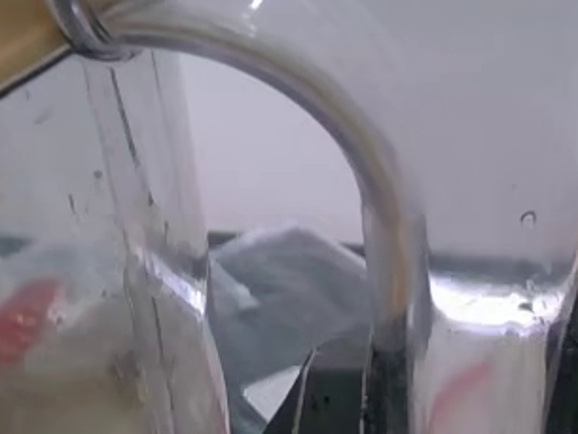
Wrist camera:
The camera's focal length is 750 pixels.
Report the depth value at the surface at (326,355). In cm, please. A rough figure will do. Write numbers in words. seven centimetres
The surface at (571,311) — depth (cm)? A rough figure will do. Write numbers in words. seven centimetres
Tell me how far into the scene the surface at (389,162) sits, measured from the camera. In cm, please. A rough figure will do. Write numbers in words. eight centimetres
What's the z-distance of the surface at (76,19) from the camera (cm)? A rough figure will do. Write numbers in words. seven centimetres
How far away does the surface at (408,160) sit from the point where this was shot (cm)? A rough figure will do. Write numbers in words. eight centimetres
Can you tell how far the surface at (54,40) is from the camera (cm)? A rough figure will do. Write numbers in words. eight centimetres
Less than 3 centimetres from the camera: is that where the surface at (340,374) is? no
